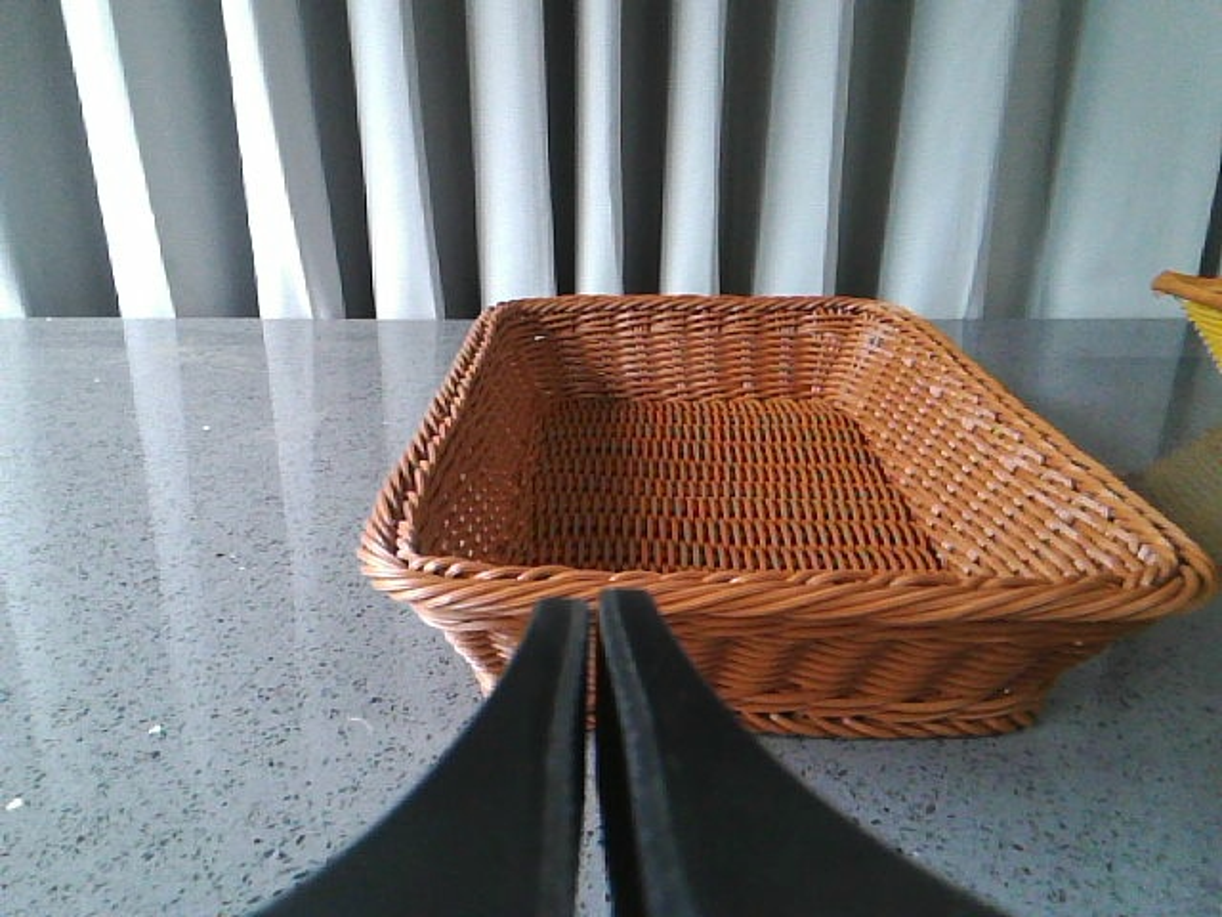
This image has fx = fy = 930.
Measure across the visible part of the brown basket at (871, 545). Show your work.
True span ≈ 24.4 cm
Opposite edges: (376, 503), (1172, 526)
Apparent span = √((1172 - 376)² + (526 - 503)²) = 796 px
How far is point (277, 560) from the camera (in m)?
0.40
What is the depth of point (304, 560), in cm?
40.1
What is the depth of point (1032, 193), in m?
0.77
